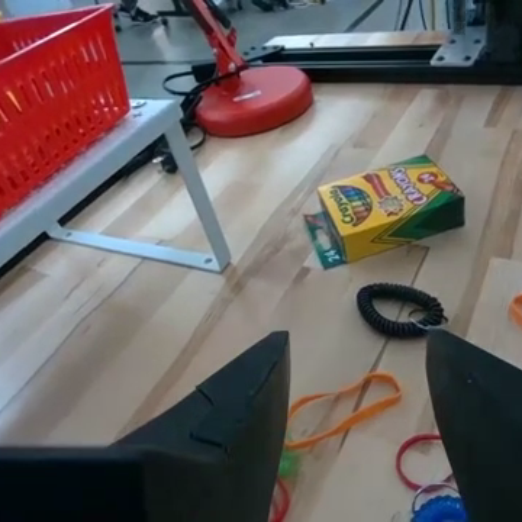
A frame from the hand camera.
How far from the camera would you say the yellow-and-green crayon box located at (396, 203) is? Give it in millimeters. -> 352 millimeters
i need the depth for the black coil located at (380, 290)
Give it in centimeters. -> 32.1 centimeters
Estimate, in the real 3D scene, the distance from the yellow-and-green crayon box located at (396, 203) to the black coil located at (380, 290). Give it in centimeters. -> 7.3 centimeters
